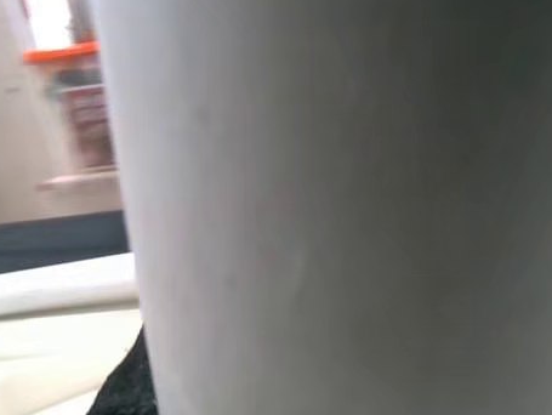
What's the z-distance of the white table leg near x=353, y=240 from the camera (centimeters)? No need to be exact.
5 centimeters.
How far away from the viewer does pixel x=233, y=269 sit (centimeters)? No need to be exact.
5 centimeters.
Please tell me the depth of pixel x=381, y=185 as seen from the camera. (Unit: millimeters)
47 millimeters.
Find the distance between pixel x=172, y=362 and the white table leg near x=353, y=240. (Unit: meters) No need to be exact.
0.03 meters.
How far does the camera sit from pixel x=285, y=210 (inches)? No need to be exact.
2 inches.
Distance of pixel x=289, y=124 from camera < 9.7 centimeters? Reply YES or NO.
YES.
